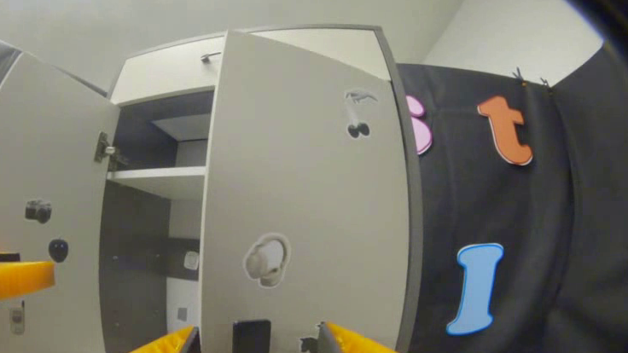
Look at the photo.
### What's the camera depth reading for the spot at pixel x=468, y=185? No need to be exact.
644 mm

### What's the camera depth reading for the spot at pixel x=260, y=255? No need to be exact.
193 mm

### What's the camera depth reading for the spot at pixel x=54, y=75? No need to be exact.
241 mm

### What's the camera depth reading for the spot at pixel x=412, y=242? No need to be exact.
291 mm

